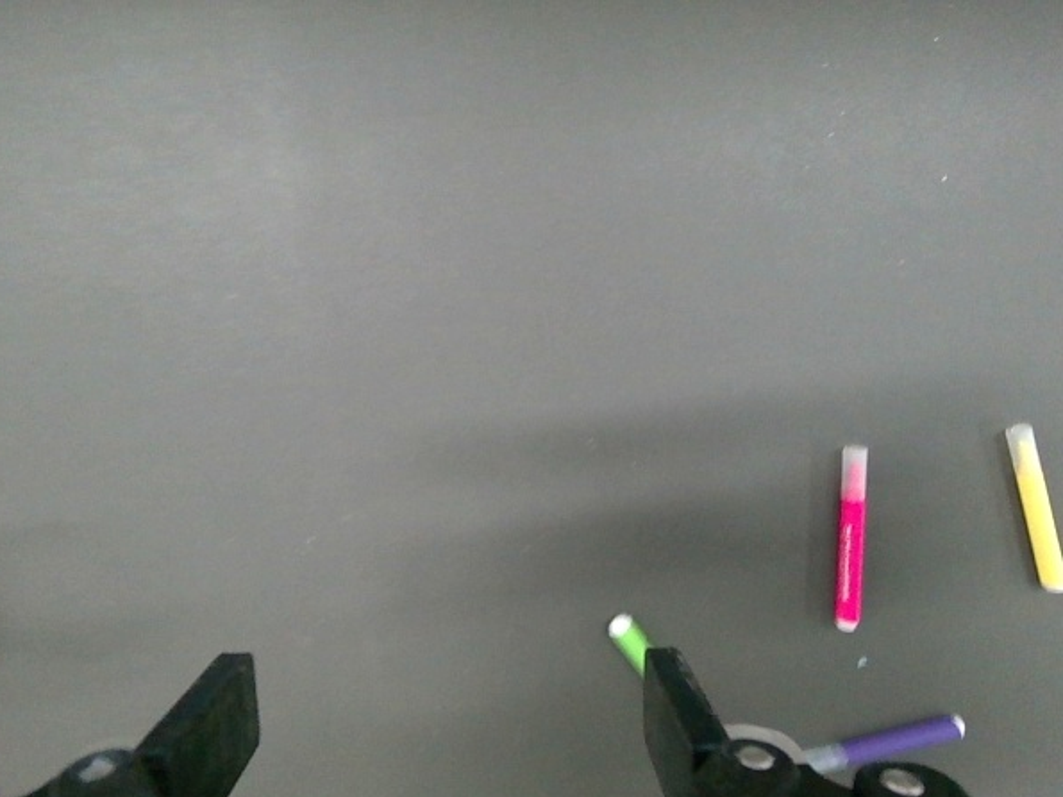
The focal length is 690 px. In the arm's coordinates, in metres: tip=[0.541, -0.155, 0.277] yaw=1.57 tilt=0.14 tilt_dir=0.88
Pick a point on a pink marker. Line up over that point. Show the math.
Pink marker: pixel (854, 456)
Going straight down, the gripper lands at: (433, 458)
Error right in the image ≈ 0.284 m
Error up in the image ≈ -0.011 m
Image right, in the arm's axes = (cos(yaw), sin(yaw)) = (cos(1.57), sin(1.57)) = (0.001, 1.000)
Image up, in the arm's axes = (-sin(yaw), cos(yaw)) = (-1.000, 0.001)
Move = error right × image right + error up × image up = 0.284 × (0.001, 1.000) + (-0.011) × (-1.000, 0.001) = (0.011, 0.284) m
Target = tip + move = (0.541, -0.155) + (0.011, 0.284) = (0.552, 0.129) m
Length of the move = √(0.011² + 0.284²) = 0.284 m
Lined up before moving (within 0.02 m)? 0.284 ≥ 0.02, so no
